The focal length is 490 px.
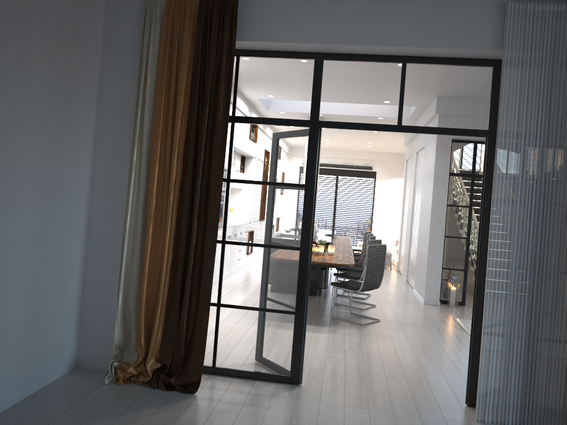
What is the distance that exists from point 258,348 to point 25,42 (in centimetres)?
279

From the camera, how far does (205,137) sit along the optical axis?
12.3 feet

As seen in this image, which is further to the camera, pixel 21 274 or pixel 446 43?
pixel 446 43

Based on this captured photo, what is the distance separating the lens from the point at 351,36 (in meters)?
3.74

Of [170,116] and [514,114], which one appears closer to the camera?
[514,114]

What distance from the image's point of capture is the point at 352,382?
414cm

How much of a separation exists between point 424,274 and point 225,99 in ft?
18.0

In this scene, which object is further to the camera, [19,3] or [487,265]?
[487,265]

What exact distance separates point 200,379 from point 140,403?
45 centimetres

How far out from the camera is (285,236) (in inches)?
158

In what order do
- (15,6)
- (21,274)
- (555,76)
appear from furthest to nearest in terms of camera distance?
(555,76) → (21,274) → (15,6)

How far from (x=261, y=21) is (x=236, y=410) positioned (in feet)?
9.48

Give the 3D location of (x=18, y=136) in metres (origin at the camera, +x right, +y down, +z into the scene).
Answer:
(-1.66, -0.39, 3.08)

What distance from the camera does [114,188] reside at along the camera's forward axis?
3965mm

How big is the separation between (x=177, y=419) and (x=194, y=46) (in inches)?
107

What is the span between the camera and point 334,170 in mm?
16583

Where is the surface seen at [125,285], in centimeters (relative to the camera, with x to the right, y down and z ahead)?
(-124, 68, 386)

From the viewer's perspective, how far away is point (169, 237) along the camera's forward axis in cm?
377

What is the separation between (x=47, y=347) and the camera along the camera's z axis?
356 cm

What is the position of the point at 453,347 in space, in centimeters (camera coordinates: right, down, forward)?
(190, 165, 547)

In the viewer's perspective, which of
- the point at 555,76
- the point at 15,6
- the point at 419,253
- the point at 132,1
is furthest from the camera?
the point at 419,253

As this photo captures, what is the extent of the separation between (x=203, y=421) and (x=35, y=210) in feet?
5.90

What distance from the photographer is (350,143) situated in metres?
14.6
